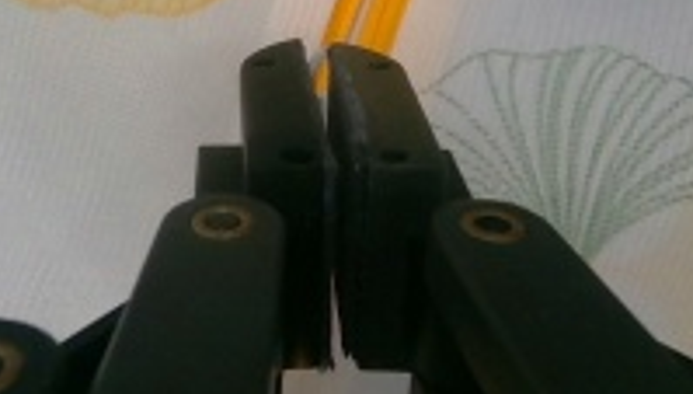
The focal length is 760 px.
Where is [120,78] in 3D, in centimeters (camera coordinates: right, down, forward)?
(-3.4, -1.8, 11.0)

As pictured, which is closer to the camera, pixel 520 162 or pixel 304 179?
pixel 304 179

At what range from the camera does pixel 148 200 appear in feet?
0.355

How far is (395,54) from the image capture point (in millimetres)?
116

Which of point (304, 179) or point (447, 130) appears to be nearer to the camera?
point (304, 179)

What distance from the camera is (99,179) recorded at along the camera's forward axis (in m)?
0.108

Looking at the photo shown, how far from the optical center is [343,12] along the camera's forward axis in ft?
0.382

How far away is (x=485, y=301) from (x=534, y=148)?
2.33 inches

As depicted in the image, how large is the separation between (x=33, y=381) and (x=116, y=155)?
0.056 m

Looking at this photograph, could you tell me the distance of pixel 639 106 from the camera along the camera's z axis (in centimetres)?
12.3

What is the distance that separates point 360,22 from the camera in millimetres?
117

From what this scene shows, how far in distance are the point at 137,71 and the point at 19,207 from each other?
2.6 cm

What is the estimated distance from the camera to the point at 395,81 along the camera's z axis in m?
0.089

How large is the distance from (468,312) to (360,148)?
2.1 cm

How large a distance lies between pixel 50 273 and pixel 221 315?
5.4 cm

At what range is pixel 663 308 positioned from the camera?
11.7 centimetres

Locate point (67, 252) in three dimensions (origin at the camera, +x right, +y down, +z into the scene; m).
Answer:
(-0.040, 0.008, 0.106)

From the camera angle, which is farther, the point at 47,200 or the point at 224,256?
the point at 47,200

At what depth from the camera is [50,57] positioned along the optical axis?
11.0cm

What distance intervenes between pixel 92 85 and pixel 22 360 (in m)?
0.060

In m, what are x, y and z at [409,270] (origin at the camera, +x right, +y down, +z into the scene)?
(0.006, 0.007, 0.078)
